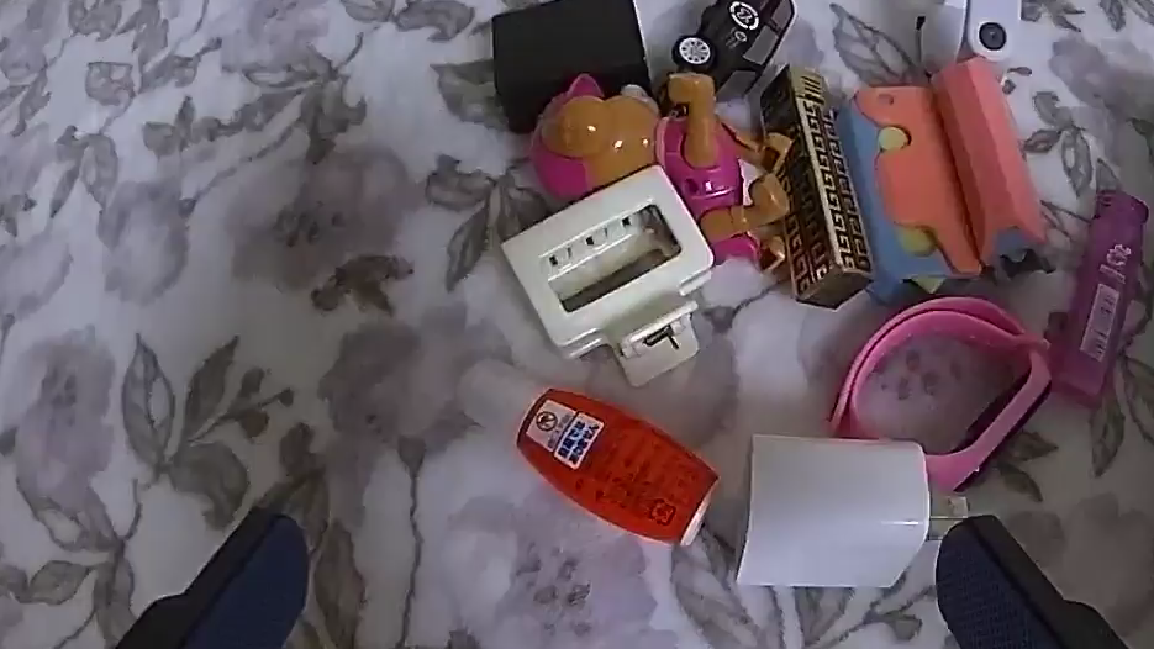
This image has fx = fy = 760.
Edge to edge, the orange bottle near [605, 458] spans three centimetres.
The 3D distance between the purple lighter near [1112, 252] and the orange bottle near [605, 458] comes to seventeen centimetres.
